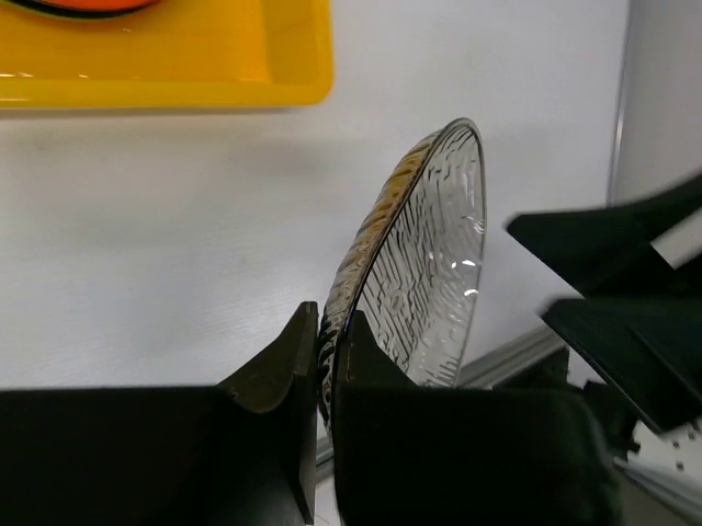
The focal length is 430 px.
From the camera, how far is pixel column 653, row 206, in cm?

24.5 cm

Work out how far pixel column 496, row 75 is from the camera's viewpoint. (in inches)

17.8 in

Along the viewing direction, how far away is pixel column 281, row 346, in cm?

10.4 cm

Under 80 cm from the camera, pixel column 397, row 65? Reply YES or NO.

YES

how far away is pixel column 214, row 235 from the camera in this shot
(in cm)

30.1 cm

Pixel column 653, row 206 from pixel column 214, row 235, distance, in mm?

275 mm

